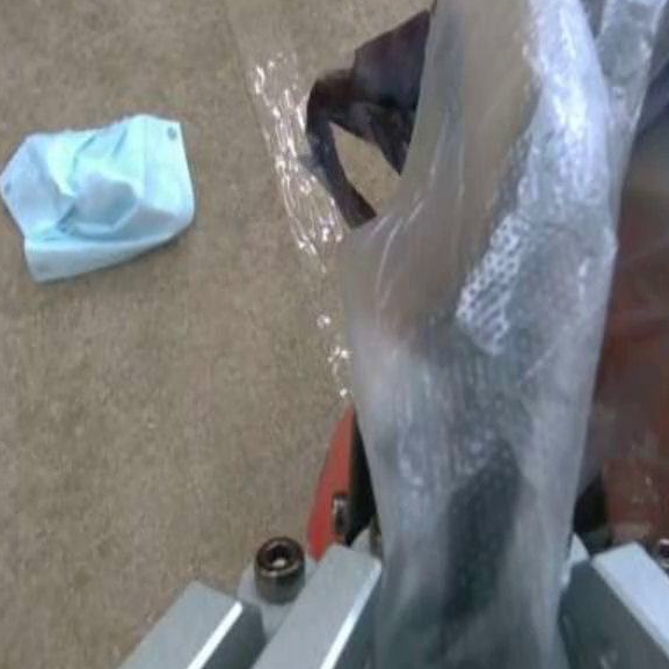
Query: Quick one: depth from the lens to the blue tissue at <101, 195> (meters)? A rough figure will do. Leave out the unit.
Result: 0.36
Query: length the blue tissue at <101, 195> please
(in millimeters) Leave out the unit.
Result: 122
